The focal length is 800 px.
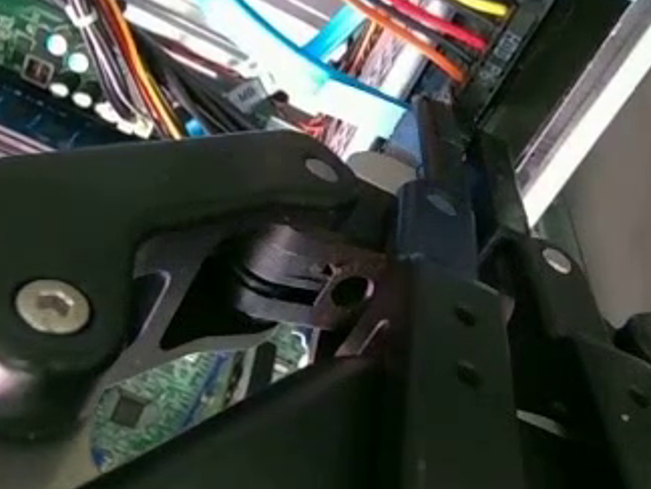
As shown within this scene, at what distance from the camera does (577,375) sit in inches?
3.72

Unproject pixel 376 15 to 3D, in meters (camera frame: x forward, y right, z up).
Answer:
(0.147, 0.010, 0.043)

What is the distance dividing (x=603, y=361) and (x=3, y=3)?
11.04 inches

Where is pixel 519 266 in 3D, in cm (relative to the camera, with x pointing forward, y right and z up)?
(11.8, 2.9, -0.3)

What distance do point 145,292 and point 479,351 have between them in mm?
39

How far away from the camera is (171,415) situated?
41.5cm

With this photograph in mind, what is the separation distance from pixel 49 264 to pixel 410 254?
0.148 ft

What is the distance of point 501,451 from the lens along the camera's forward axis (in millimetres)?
75

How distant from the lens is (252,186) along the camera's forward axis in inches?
3.98

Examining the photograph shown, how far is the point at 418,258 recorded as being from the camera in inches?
3.97

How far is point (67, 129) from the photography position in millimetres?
311

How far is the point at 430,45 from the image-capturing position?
5.86 inches

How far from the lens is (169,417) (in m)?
0.42

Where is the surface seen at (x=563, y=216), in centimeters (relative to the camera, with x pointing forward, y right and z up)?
(30.5, 9.3, 1.1)

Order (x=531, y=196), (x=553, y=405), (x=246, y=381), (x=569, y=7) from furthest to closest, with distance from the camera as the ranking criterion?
1. (x=246, y=381)
2. (x=531, y=196)
3. (x=569, y=7)
4. (x=553, y=405)

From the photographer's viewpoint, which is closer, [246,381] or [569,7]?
[569,7]

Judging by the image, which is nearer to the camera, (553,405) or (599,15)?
(553,405)

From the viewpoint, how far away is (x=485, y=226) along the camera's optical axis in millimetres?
129

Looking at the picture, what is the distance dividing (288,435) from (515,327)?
47 mm

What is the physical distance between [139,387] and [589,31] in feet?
1.03

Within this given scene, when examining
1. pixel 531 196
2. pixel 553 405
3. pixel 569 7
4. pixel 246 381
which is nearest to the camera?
pixel 553 405

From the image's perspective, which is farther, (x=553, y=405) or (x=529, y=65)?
(x=529, y=65)
